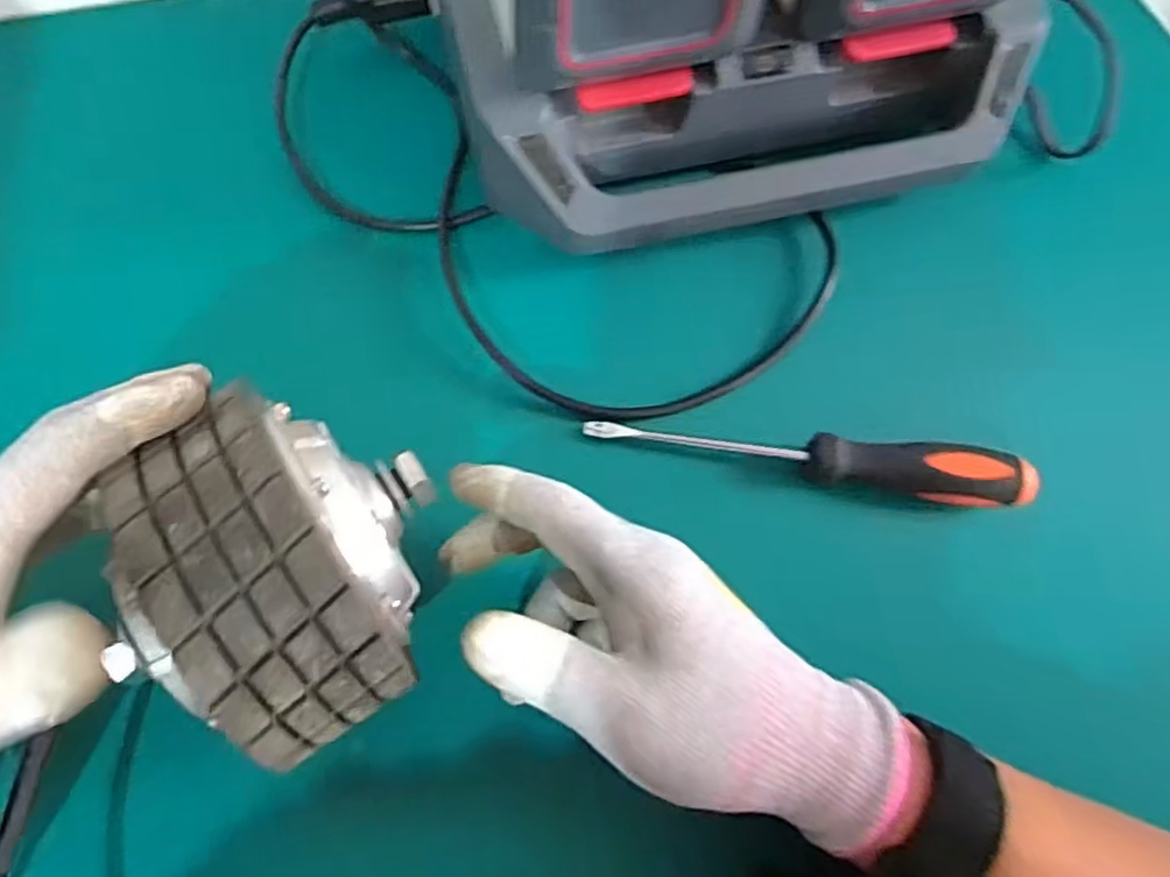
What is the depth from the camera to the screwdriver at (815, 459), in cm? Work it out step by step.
Edges: (584, 435), (1040, 477)
Real size across the view: about 20.4 cm
Size in pixels = sqrt((1040 - 584)^2 + (477 - 435)^2) = 458 px
Focal length: about 780 px
Depth = focal length * real size / size in pixels = 780 * 20.4 / 458 = 34.7 cm
